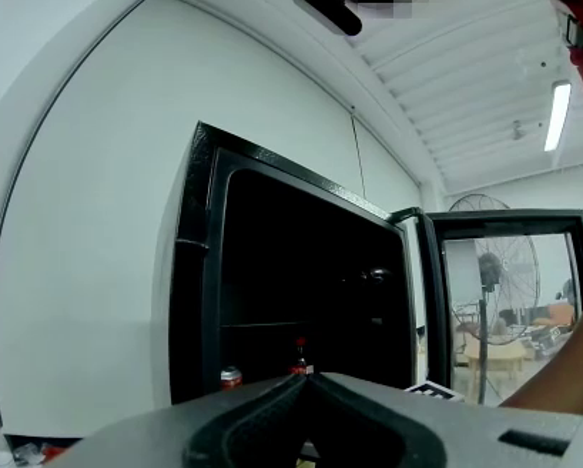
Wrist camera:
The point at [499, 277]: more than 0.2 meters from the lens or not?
yes
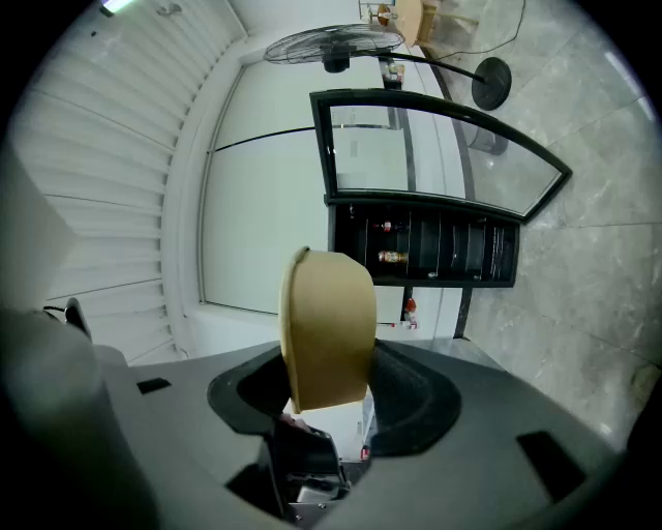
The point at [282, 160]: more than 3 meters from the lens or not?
no
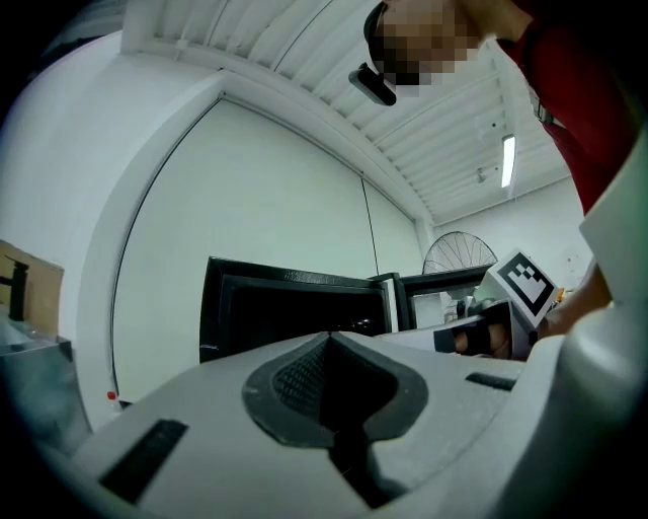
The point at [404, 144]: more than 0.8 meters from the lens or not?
yes
